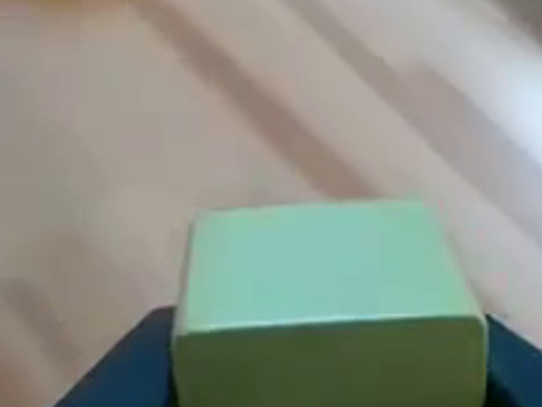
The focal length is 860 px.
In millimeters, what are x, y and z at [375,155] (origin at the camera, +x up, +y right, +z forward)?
(15, 33, 275)

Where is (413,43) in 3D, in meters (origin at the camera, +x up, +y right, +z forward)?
(0.056, 0.049, 0.302)

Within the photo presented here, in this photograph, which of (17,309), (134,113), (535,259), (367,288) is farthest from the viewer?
(535,259)

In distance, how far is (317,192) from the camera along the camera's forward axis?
26.1 cm

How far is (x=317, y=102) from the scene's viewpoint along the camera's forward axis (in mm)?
276

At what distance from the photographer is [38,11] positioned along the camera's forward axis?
0.25 metres

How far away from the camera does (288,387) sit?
0.08 metres

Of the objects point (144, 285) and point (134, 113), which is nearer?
point (144, 285)

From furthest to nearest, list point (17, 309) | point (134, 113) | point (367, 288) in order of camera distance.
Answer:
point (134, 113) → point (17, 309) → point (367, 288)

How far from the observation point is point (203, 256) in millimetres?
96

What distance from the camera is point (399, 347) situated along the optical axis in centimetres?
8.2

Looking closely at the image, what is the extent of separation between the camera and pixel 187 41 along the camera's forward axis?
0.27 m

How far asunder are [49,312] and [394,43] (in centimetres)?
15.4

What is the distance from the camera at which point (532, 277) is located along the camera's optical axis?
27.6 cm

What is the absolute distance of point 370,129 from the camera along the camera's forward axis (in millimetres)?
279

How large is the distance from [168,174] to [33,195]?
0.129 ft

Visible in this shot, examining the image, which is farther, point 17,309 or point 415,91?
point 415,91

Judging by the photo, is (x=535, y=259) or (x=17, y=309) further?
(x=535, y=259)

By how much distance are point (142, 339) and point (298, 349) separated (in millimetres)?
22

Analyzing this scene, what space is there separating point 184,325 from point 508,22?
273 millimetres

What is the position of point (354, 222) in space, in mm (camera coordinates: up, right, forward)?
(-2, 10, 102)
